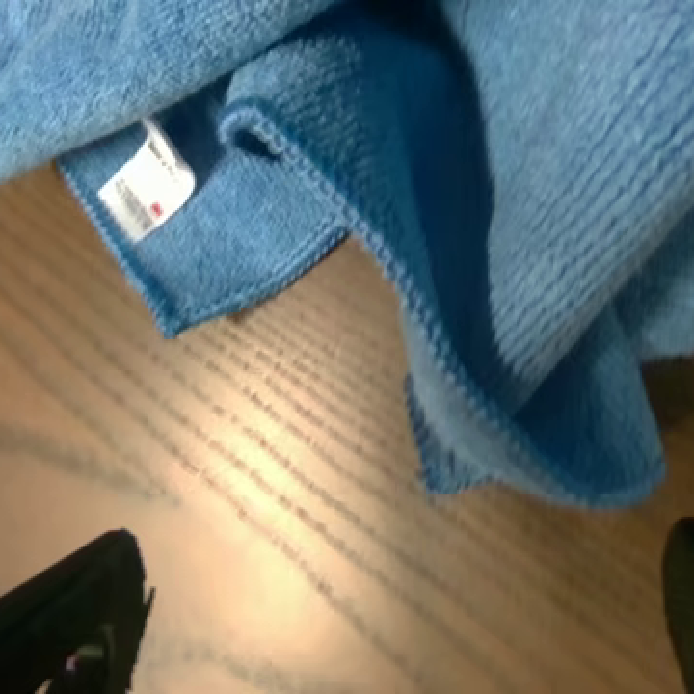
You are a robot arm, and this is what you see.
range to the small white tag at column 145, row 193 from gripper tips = 5 in
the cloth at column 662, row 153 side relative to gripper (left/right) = right
